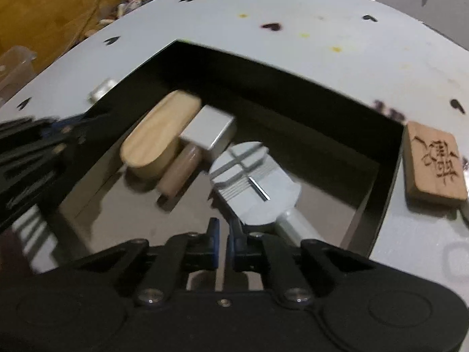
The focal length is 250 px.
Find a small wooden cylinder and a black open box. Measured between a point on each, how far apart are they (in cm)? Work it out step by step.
Small wooden cylinder: at (180, 177), depth ≈ 18.2 cm
Black open box: at (255, 72), depth ≈ 17.6 cm
Difference across the image ≈ 9.4 cm
Depth difference = 18.2 − 17.6 = 0.6 cm
Total distance = √(difference across the image² + depth difference²) = √(9.4² + 0.6²) = 9.4 cm
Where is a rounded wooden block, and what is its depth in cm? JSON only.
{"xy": [157, 136], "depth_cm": 19.4}
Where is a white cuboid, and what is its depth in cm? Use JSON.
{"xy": [211, 129], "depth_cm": 19.6}
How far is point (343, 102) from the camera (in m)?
0.145
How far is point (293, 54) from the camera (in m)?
0.281
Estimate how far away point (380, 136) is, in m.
0.143
